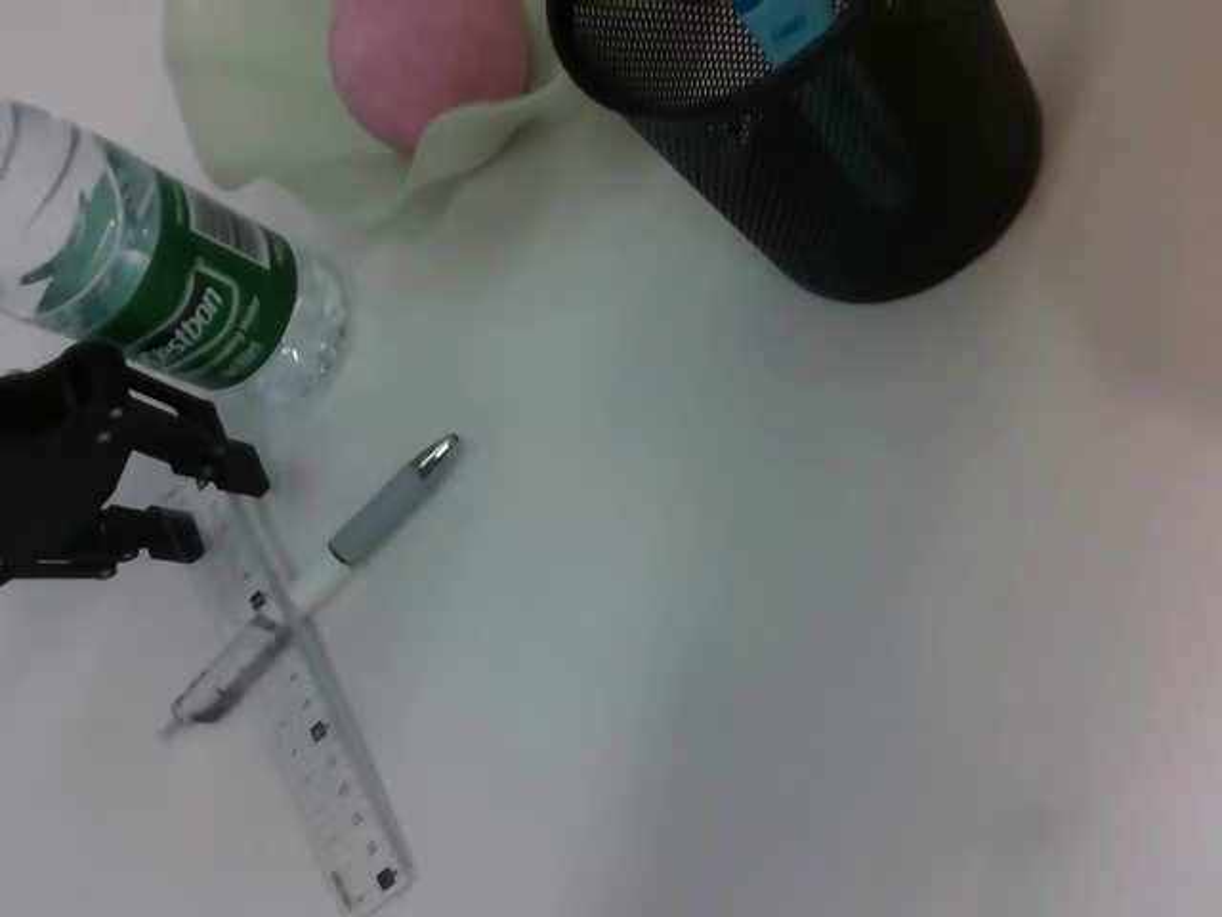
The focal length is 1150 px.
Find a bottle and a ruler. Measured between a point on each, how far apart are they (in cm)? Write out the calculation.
Bottle: at (121, 256), depth ~ 33.6 cm
Ruler: at (319, 753), depth ~ 36.7 cm
Offset across the image ~ 15.9 cm
Depth offset = 36.7 - 33.6 = 3.1 cm
Total distance = sqrt(offset across the image**2 + depth offset**2) = sqrt(15.9**2 + 3.1**2) = 16.2 cm
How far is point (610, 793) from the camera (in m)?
0.310
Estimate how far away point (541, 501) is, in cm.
34.7
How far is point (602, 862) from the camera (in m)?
0.306
